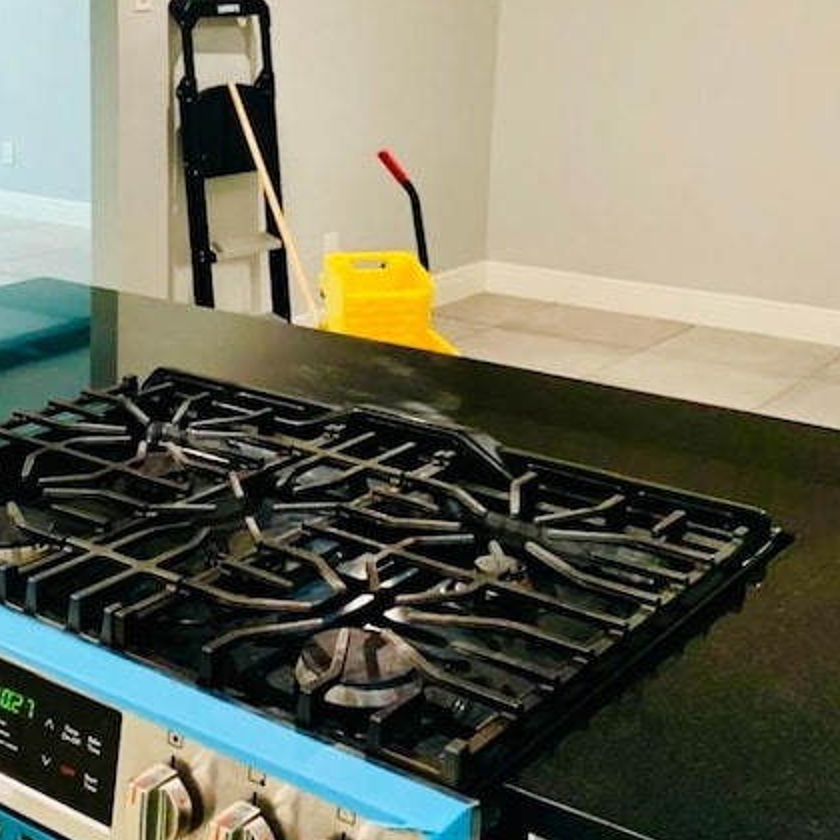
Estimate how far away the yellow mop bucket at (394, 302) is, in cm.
387.9
